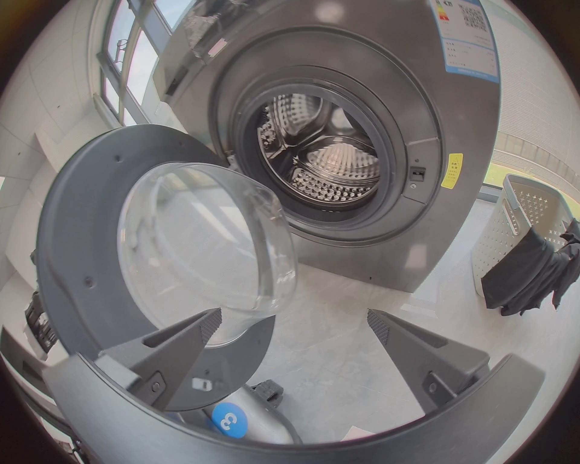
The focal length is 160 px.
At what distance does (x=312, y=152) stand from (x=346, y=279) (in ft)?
1.688

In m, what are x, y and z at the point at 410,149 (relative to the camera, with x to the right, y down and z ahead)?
(0.156, -0.107, 0.160)

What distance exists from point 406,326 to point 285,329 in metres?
0.586

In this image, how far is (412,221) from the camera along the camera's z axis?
0.786 feet

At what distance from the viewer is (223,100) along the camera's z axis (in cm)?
21.7

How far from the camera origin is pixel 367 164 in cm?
47.8

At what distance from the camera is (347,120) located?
401mm

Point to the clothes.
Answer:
(532, 272)

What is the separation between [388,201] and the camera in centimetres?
24.2

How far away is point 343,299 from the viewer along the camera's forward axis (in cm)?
54.0

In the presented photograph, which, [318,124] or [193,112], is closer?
[193,112]

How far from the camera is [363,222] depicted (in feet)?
1.035

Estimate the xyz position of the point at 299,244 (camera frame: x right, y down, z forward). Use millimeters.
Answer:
(31, 43, 540)

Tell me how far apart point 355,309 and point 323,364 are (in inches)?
8.70

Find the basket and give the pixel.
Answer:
(526, 212)

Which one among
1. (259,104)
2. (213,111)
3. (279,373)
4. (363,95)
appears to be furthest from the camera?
(279,373)

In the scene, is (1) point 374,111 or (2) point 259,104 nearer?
(1) point 374,111

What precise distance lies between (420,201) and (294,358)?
59.3 centimetres

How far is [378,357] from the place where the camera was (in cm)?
37.3
